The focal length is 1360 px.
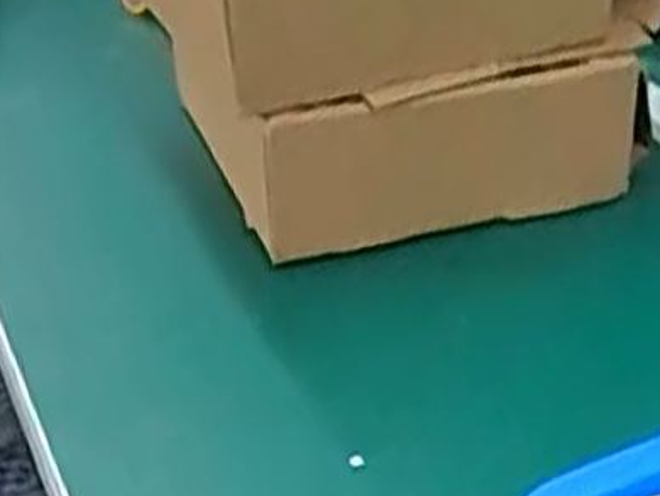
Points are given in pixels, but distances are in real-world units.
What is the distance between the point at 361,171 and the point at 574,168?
11.7 cm

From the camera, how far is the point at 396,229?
2.113 ft

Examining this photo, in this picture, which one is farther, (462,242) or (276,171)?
(462,242)

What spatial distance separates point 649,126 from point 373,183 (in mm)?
149

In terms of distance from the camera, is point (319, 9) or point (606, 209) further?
point (606, 209)

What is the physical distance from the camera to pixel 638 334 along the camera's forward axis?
0.744 m

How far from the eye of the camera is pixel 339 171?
609 mm

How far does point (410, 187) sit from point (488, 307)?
4.01 inches

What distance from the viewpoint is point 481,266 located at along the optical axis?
0.685m

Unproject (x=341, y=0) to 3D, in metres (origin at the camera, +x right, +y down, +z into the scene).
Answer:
(0.005, -0.103, 0.567)

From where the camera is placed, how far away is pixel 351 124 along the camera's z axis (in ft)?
1.961

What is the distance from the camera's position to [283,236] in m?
0.619

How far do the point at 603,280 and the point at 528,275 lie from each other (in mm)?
47

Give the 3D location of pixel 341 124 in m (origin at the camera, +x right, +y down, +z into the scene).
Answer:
(0.005, -0.054, 0.597)

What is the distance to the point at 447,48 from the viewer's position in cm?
62.2

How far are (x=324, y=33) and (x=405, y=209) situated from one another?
0.104m

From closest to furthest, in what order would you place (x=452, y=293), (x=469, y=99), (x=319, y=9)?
(x=319, y=9), (x=469, y=99), (x=452, y=293)

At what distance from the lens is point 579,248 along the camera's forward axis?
0.696m

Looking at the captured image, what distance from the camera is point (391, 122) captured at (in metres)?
0.611

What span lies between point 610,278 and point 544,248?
0.051 m

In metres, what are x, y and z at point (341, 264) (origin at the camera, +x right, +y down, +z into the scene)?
(0.005, 0.008, 0.652)

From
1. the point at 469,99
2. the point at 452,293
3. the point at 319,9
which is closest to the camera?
the point at 319,9
